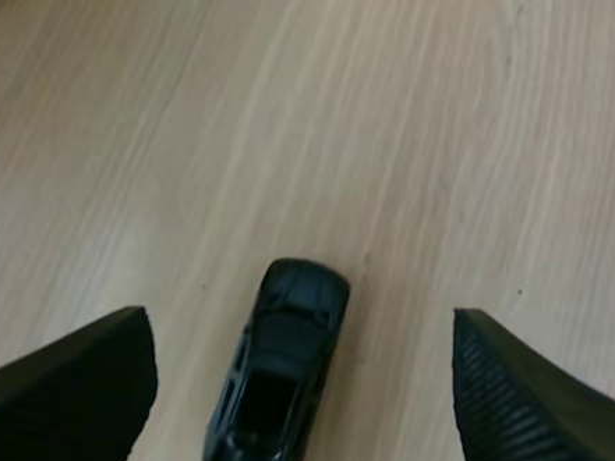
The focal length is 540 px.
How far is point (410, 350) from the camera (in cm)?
17.6
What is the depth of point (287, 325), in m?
0.156
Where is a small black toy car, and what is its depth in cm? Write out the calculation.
Position in the image: (257, 435)
Edge pixels: (232, 366), (319, 395)
Apparent size = √((319 - 232)² + (395 - 366)²) = 92 px
True size ≈ 2.6 cm
Distance from the camera = focal length × true size / apparent size = 540 × 2.6 / 92 = 15.3 cm
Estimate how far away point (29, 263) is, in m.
0.176
